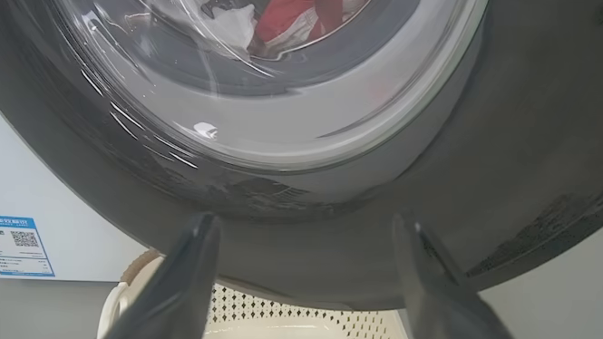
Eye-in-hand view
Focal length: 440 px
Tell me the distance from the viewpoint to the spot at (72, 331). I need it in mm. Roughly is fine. 532
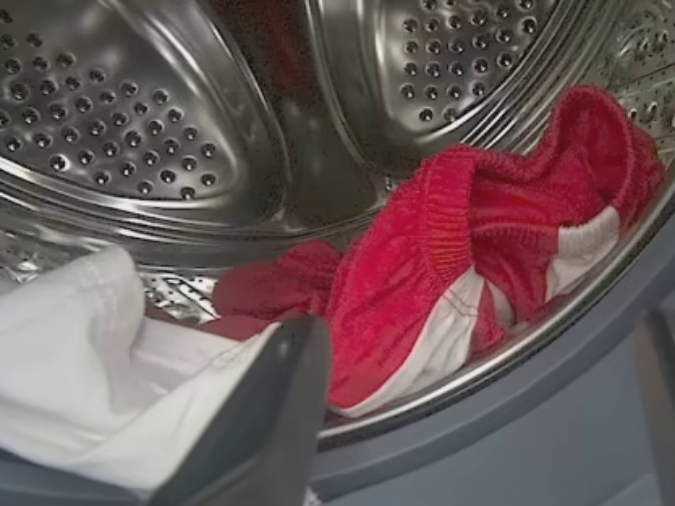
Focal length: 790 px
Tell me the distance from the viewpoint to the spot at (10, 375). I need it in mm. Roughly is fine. 232
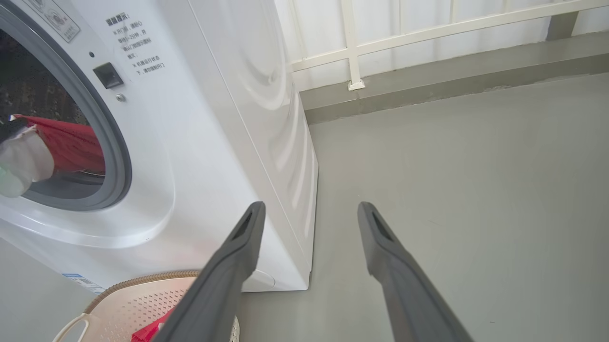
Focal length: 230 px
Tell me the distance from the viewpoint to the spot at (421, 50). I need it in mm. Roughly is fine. 1075
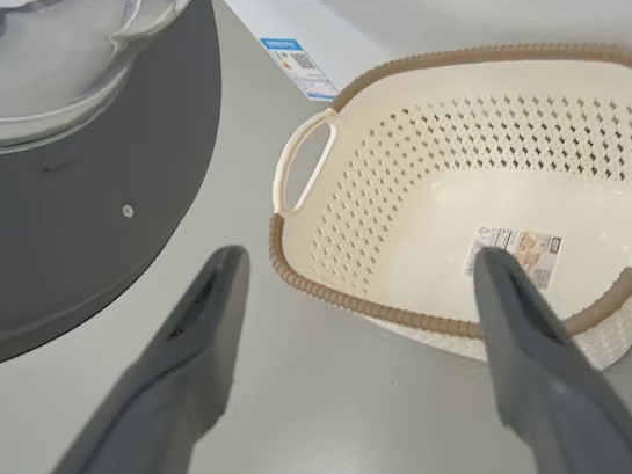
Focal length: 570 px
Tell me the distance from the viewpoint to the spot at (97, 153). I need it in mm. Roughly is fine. 307
